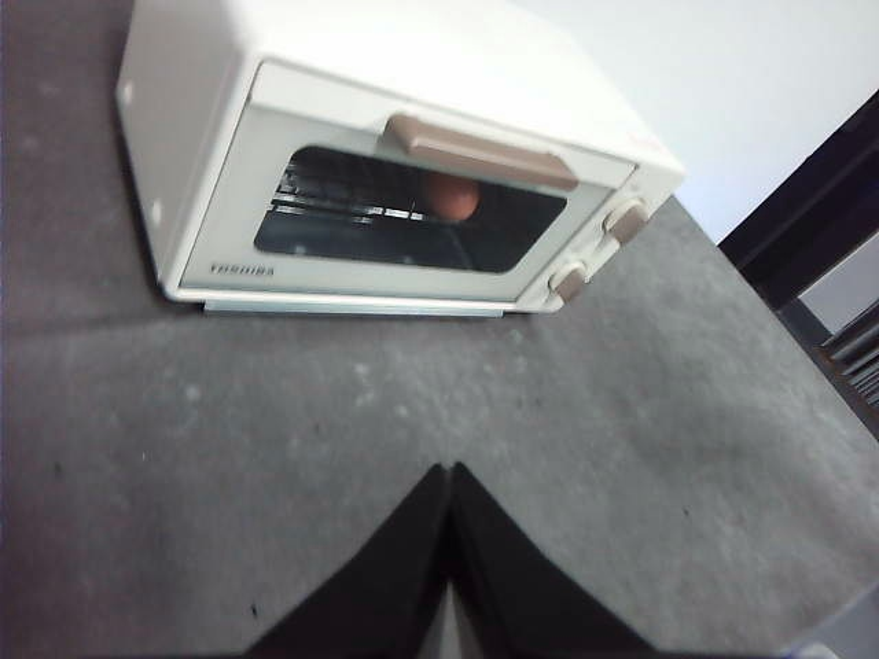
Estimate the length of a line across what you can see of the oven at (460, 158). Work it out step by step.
Real span ~ 39.6 cm
Endpoints: (129, 158), (672, 158)
Span in the image = 672 - 129 = 543 px
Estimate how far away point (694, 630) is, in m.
0.47
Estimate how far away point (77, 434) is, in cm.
33.4
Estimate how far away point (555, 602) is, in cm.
7.3
